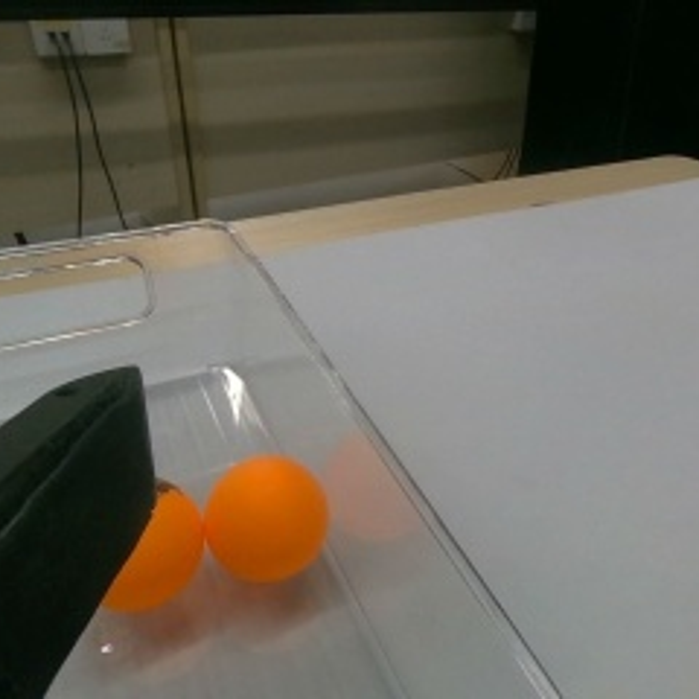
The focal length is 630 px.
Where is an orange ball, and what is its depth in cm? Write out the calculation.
Location: (266, 511)
Opposite edges: (266, 455), (266, 581)
Size in pixels = 581 − 455 = 126 px
Real size ≈ 3.9 cm
Distance = focal length × real size / size in pixels = 630 × 3.9 / 126 = 19.5 cm
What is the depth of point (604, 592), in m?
0.222
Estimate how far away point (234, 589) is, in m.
0.215
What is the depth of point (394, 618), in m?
0.210
